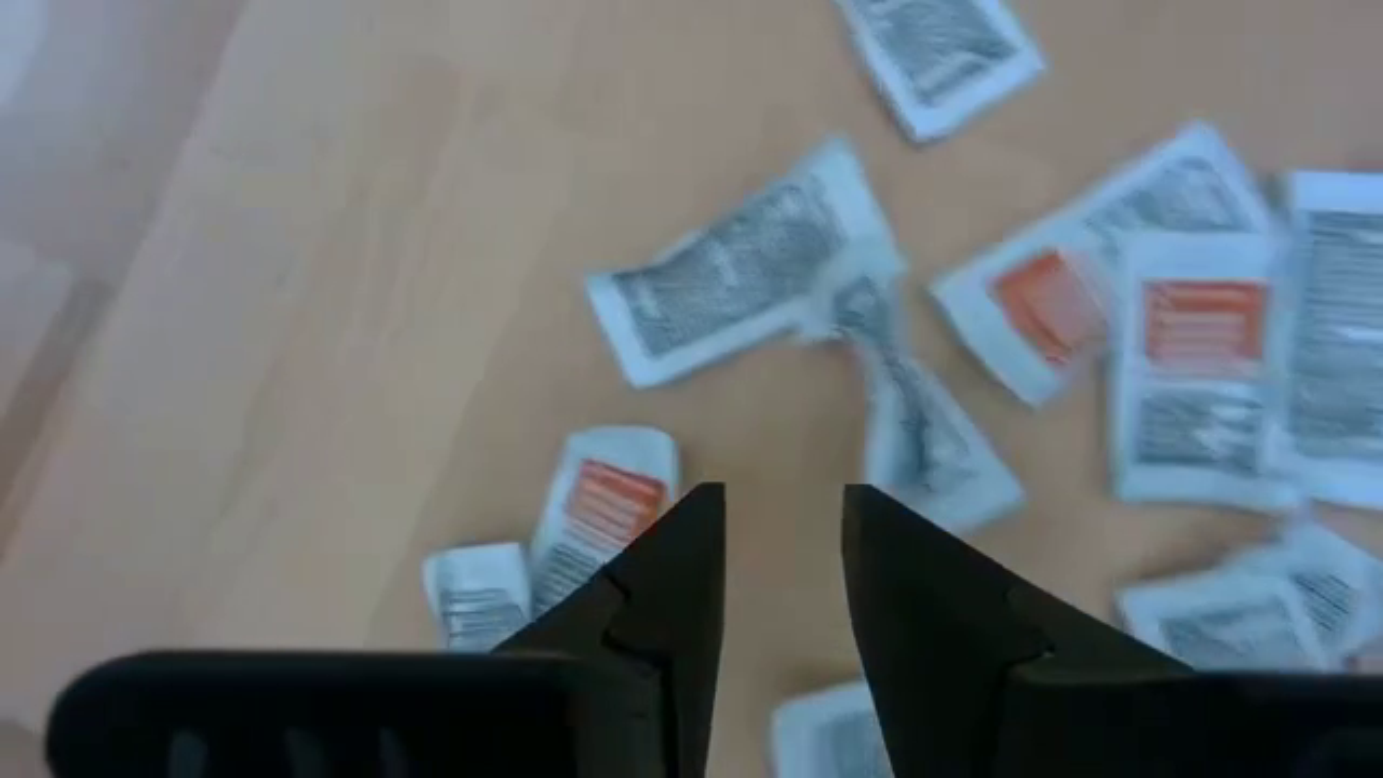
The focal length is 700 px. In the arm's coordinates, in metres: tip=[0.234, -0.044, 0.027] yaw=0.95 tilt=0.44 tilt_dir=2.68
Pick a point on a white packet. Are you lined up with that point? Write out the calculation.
White packet: at (688, 310)
Where the gripper would land: (760, 501)
Gap right in the image ~ -0.014 m
Gap up in the image ~ 0.040 m
Image right, in the arm's axes = (cos(yaw), sin(yaw)) = (cos(0.95), sin(0.95)) = (0.582, 0.813)
Image up, in the arm's axes = (-sin(yaw), cos(yaw)) = (-0.813, 0.582)
Move = gap right * image right + gap up * image up = -0.014 * (0.582, 0.813) + 0.040 * (-0.813, 0.582) = (-0.041, 0.012) m
Target = tip + move = (0.234, -0.044) + (-0.041, 0.012) = (0.193, -0.032) m
Distance to move = sqrt((-0.041)**2 + 0.012**2) = 0.043 m
Lined up (within 0.02 m)? 0.043 >= 0.02, so no
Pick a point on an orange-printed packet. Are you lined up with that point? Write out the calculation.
Orange-printed packet: at (1198, 387)
Where the gripper would land: (760, 501)
Gap right in the image ~ 0.086 m
Gap up in the image ~ 0.022 m
Image right, in the arm's axes = (cos(yaw), sin(yaw)) = (cos(0.95), sin(0.95)) = (0.582, 0.813)
Image up, in the arm's axes = (-sin(yaw), cos(yaw)) = (-0.813, 0.582)
Move = gap right * image right + gap up * image up = 0.086 * (0.582, 0.813) + 0.022 * (-0.813, 0.582) = (0.032, 0.083) m
Target = tip + move = (0.234, -0.044) + (0.032, 0.083) = (0.266, 0.039) m
Distance to move = sqrt(0.032**2 + 0.083**2) = 0.089 m
Lined up (within 0.02 m)? 0.089 >= 0.02, so no
